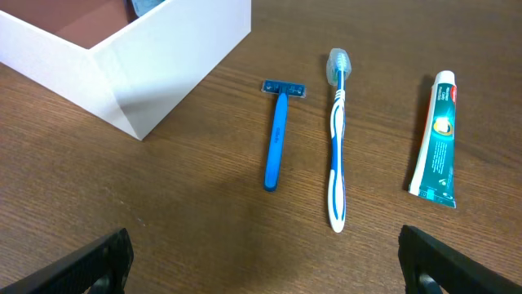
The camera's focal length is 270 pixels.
What's the lateral misalignment of the toothpaste tube at (432, 180) relative to the jaws? Right 0.138 meters
Along the hand's up/down axis, how far is the toothbrush at (338, 65) from the gripper's pointing line? Up 0.035 meters
What is the Euclidean distance from the gripper fingertips to the blue razor at (285, 89)? Approx. 0.190 meters
